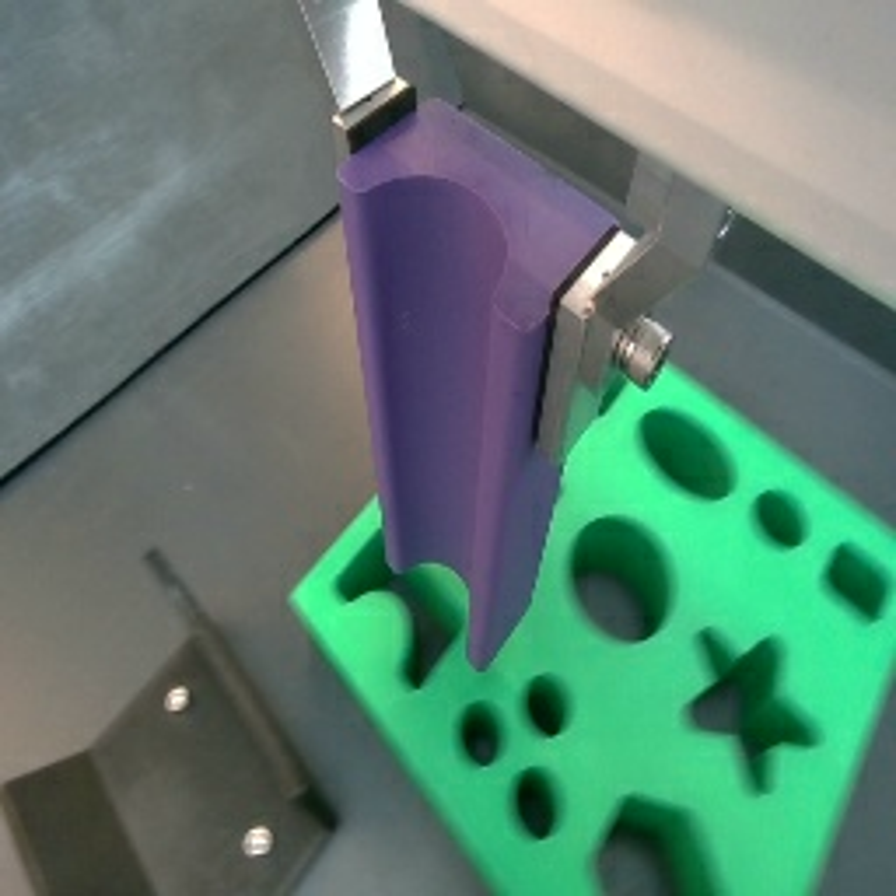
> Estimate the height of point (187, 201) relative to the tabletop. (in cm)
4.6 cm.
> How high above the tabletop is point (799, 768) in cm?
4.9 cm.
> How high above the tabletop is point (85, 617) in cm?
0.0 cm.
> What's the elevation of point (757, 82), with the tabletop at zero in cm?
26.5 cm.
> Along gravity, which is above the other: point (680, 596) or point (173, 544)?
Point (680, 596).
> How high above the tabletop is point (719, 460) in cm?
4.2 cm.
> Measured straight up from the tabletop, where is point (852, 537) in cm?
4.9 cm.
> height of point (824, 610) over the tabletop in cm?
4.9 cm.
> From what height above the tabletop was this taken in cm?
30.0 cm.
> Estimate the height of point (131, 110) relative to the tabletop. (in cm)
8.8 cm.
